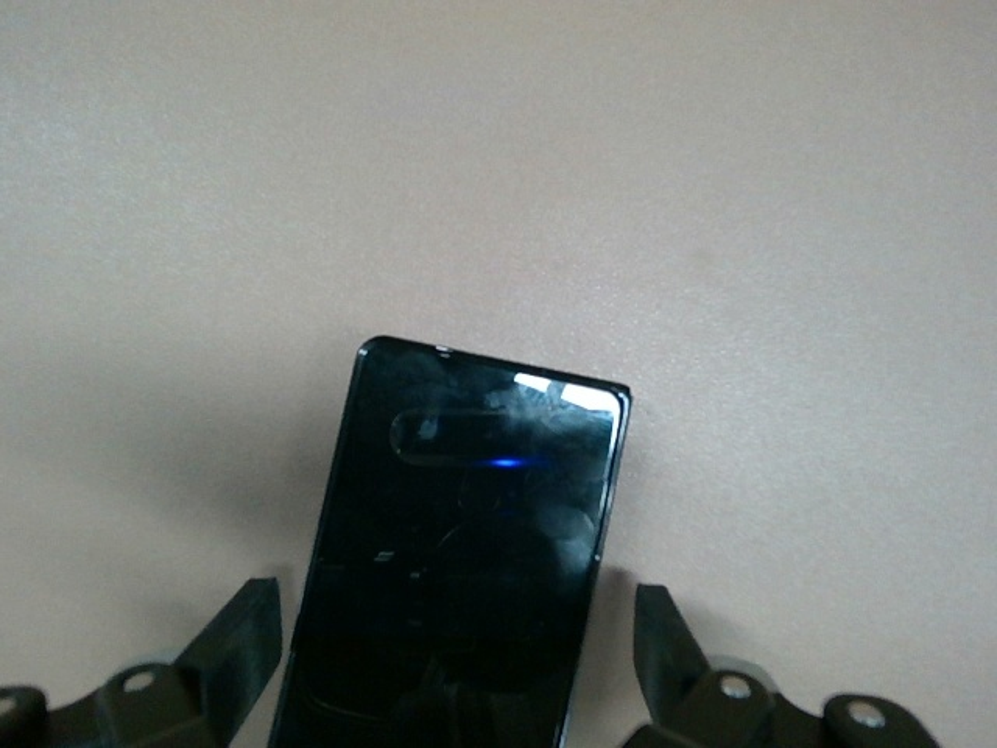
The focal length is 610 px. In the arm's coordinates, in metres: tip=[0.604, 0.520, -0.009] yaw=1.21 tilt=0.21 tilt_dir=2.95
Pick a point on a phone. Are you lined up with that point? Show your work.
Phone: pixel (460, 546)
Spot straight below the gripper: (462, 595)
Error right in the image ~ 0.001 m
Error up in the image ~ 0.017 m
Image right, in the arm's axes = (cos(yaw), sin(yaw)) = (cos(1.21), sin(1.21)) = (0.353, 0.936)
Image up, in the arm's axes = (-sin(yaw), cos(yaw)) = (-0.936, 0.353)
Move = error right * image right + error up * image up = 0.001 * (0.353, 0.936) + 0.017 * (-0.936, 0.353) = (-0.016, 0.007) m
Goal = tip + move = (0.604, 0.520) + (-0.016, 0.007) = (0.588, 0.527) m
Length of the move = sqrt((-0.016)**2 + 0.007**2) = 0.017 m
Lined up (within 0.02 m)? 0.017 < 0.02, so yes
